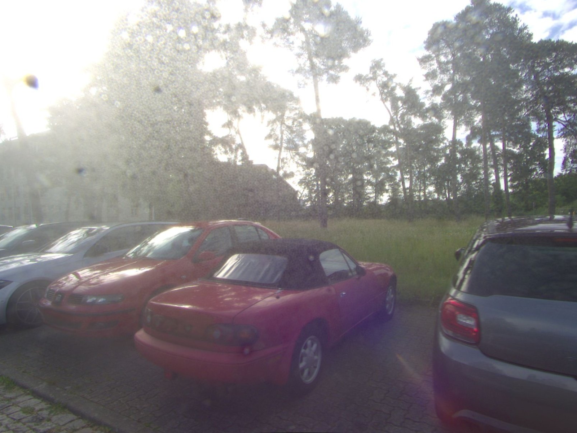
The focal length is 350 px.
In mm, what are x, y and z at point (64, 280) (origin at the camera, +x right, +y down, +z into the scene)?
(-2867, 791, 4600)

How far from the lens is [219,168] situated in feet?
54.4

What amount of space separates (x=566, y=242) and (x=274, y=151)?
2373 inches

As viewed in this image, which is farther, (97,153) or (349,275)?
(97,153)

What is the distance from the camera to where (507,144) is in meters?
41.7

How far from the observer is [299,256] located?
11.5 ft

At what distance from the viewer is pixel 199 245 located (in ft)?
17.2

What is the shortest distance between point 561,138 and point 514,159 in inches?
252

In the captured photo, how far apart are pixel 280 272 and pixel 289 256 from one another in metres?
1.03

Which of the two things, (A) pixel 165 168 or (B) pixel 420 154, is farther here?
(B) pixel 420 154

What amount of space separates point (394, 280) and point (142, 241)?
13.3 ft

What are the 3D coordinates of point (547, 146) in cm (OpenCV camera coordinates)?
(2646, -689, 3553)

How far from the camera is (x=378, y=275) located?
442 cm

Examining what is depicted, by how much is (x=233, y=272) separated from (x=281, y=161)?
2173 inches

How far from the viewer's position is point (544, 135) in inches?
1388

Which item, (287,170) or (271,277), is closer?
(271,277)

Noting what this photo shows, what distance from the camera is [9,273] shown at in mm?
5172

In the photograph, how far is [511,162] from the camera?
45.6 metres

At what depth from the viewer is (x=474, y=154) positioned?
47.0 metres

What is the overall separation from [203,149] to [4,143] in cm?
1802

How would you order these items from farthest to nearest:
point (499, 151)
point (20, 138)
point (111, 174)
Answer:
point (499, 151) → point (111, 174) → point (20, 138)

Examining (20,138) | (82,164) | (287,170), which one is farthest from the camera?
(287,170)

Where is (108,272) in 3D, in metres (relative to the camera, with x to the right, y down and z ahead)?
(-2.28, 0.69, 4.55)
